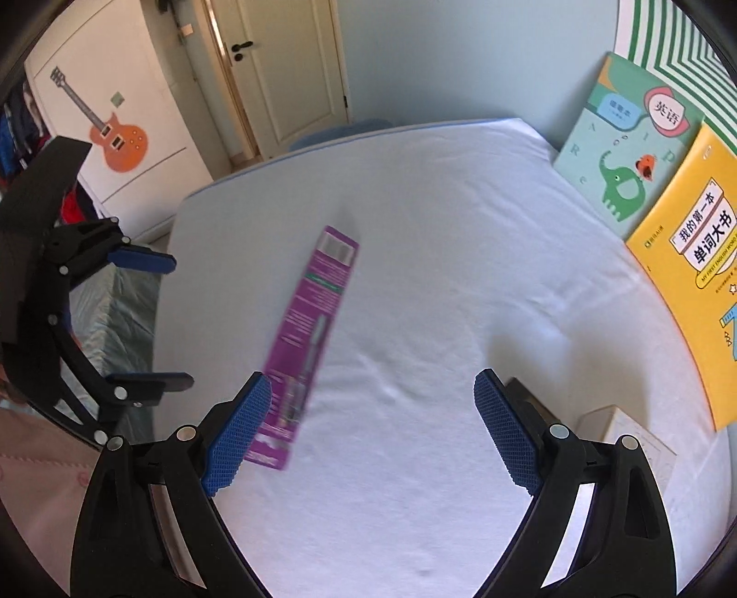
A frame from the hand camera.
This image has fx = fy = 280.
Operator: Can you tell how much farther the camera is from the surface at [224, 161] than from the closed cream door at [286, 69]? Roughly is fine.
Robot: 0.43 meters
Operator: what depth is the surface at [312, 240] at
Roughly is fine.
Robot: 0.31 meters
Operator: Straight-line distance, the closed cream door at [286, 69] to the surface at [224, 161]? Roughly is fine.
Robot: 0.81 meters
